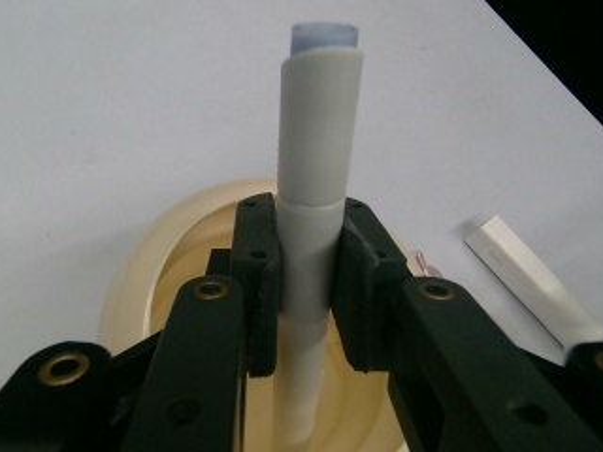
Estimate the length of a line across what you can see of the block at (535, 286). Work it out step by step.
Real span ≈ 2.4 cm
Opposite edges: (521, 300), (551, 272)
Span in pixels = √((551 − 521)² + (300 − 272)²) = 41 px
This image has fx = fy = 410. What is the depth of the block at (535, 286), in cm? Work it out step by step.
Depth = focal length × real span ÷ span in pixels = 410 × 2.4 ÷ 41 = 24.0 cm
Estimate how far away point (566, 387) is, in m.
0.062
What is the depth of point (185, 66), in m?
0.271
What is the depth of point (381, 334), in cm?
8.1
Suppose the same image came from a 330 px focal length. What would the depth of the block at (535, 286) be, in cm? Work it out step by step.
Depth = focal length × real span ÷ span in pixels = 330 × 2.4 ÷ 41 = 19.3 cm
